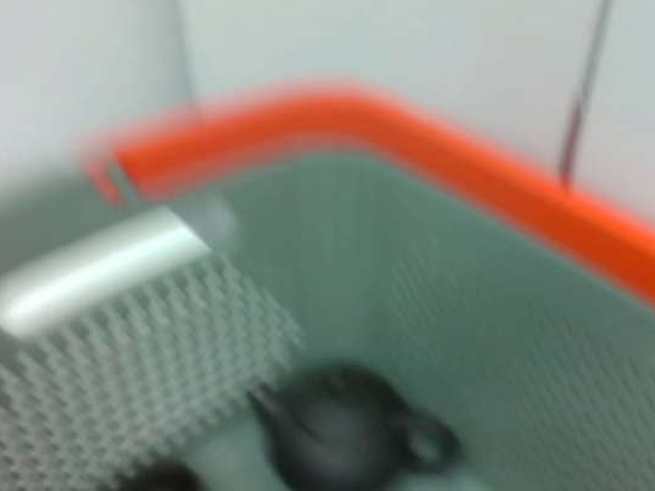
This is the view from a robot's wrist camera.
Where along the depth axis is the spot at pixel (32, 144), counting from the camera? Tell me briefly. -> Somewhere near 606 millimetres.
Where along the depth axis is the spot at pixel (266, 114), counting from the camera? Tell me briefly. -> Somewhere near 383 millimetres.
Where along the depth axis is the spot at pixel (365, 248), counting from the camera? Tell me briefly. -> Somewhere near 395 millimetres.
Where along the depth axis is the spot at pixel (105, 175), counting from the camera? Tell me briefly. -> Somewhere near 337 millimetres.
Where along the depth axis is the spot at pixel (334, 367), counting from the camera? Tell me briefly. -> Somewhere near 441 millimetres.
Where along the depth axis is the spot at pixel (52, 305), counting from the camera? Tell me briefly. -> Somewhere near 327 millimetres.
Length of the straight line joining the spot at pixel (266, 114) and the spot at pixel (365, 248)? Tell me briefly. -> approx 88 millimetres
please estimate depth for the spot at pixel (133, 3)
Answer in a sentence. -> That's 600 millimetres.
